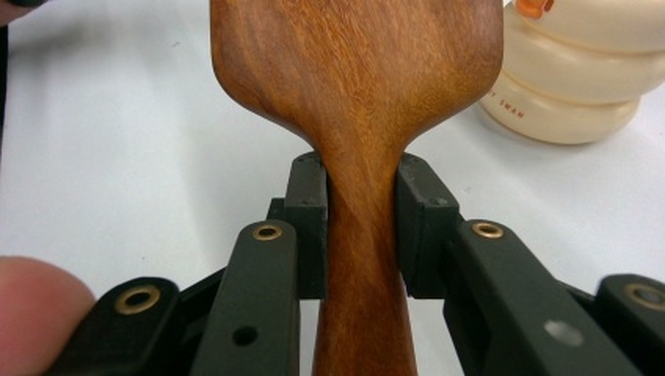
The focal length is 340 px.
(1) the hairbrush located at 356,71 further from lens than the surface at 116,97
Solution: no
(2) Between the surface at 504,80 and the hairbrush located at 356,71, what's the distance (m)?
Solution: 0.171
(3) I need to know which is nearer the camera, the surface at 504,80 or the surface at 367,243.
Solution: surface at 367,243
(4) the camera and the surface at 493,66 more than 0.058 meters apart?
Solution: yes
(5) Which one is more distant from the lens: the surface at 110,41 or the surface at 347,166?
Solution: surface at 110,41
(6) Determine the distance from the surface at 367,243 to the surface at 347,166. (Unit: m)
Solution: 0.021
